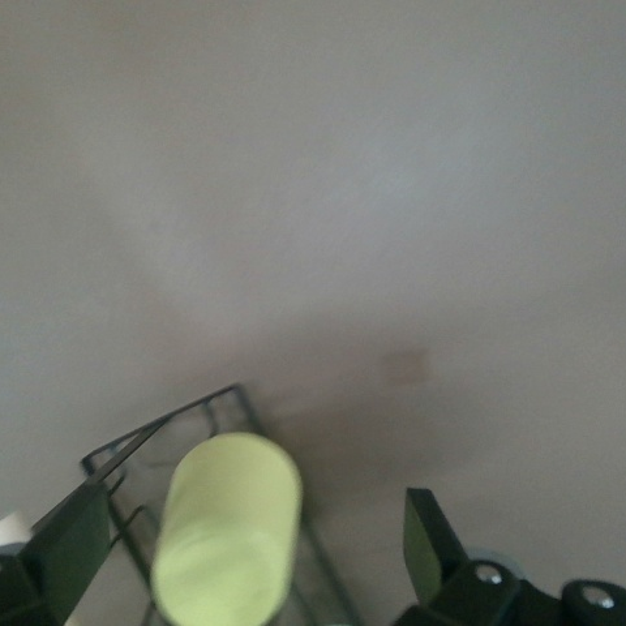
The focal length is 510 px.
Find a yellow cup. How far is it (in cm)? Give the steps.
Position in the image: (226, 530)
Opposite edges: (162, 520), (296, 544)
Apparent span = sqrt((296 - 162)**2 + (544 - 520)**2) = 136 px
Actual span ~ 6.0 cm
Depth = focal length * actual span / apparent span = 510 * 6.0 / 136 = 22.5 cm
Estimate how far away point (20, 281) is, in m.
0.370
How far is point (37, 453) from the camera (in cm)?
38.2
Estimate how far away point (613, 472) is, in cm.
34.3
